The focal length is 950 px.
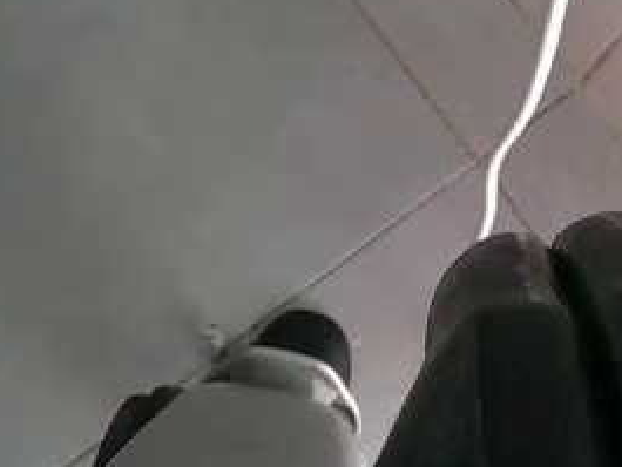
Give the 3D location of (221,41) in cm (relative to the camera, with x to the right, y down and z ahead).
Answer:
(-6.1, -13.6, 67.6)

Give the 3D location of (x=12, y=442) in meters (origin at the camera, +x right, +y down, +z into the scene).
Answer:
(-0.197, 0.139, 0.650)

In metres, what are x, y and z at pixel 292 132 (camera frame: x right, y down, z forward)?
(-0.012, -0.071, 0.667)

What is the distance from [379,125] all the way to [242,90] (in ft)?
0.324

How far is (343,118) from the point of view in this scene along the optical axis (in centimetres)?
66.6

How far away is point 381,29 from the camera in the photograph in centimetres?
66.8

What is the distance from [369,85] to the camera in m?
0.666

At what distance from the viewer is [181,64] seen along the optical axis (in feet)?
2.216

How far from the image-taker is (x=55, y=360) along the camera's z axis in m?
0.653

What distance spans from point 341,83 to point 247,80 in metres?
0.066

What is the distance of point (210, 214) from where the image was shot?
0.663 metres

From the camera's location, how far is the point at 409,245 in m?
0.651

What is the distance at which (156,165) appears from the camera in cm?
66.8

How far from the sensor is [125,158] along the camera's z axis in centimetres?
66.8
